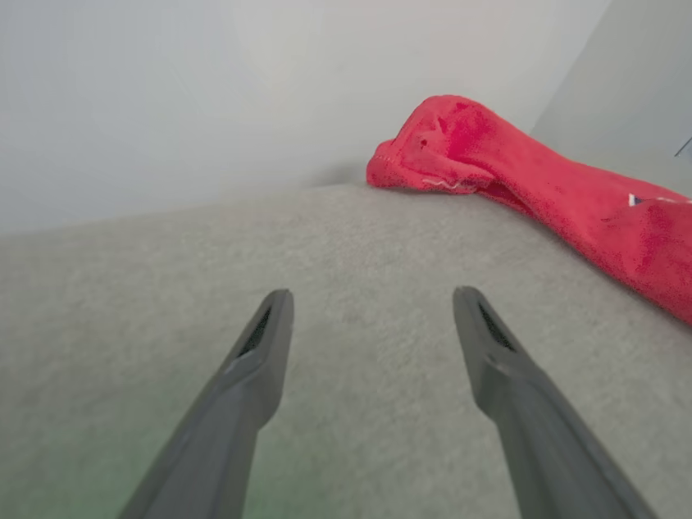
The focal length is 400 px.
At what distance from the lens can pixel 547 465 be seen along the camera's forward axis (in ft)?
0.202

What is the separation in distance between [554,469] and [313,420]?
3.79 inches

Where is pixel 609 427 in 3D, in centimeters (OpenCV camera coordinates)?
(10.8, 6.9, 15.9)

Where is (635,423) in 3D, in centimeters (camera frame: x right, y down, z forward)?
(12.3, 7.0, 16.3)

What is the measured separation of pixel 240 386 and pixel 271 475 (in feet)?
0.229

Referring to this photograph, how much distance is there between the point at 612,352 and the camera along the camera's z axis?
190 millimetres

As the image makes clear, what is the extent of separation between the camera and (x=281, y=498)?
12.5 cm

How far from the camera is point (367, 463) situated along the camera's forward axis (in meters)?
0.136

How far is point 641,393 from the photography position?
0.175 m

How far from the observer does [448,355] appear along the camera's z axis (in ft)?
0.562

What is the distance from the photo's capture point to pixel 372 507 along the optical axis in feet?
0.418

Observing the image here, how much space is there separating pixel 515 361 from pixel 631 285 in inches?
8.37

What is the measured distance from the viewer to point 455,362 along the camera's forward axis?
0.556 ft

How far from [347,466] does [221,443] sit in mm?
80

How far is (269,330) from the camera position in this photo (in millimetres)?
88

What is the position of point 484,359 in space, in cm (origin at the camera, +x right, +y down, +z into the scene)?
(2.8, 2.0, 8.0)
